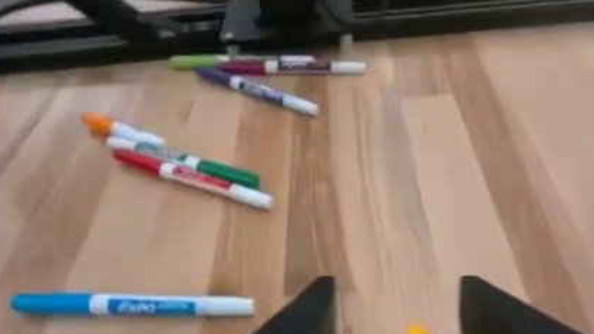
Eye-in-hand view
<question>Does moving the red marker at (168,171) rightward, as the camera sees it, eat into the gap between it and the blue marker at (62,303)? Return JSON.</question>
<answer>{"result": "no"}</answer>
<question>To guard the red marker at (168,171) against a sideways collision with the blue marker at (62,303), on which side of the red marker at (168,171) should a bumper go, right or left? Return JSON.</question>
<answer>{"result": "left"}</answer>
